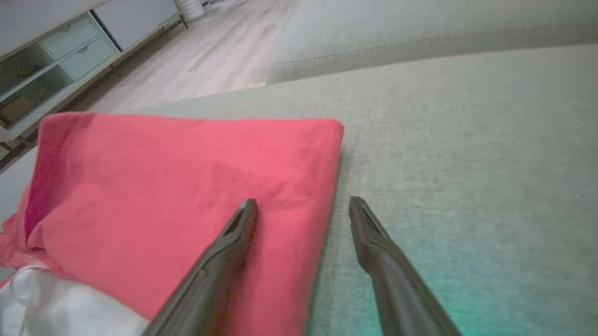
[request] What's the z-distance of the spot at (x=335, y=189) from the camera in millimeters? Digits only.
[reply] 131
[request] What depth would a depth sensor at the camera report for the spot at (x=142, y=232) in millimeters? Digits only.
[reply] 112
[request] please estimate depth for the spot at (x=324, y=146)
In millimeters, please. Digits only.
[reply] 125
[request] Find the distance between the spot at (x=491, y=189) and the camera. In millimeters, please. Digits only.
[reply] 108
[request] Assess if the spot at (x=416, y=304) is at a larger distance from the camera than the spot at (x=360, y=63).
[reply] No
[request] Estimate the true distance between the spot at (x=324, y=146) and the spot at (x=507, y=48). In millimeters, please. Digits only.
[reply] 352
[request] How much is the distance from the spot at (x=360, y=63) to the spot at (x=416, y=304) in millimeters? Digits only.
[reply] 377
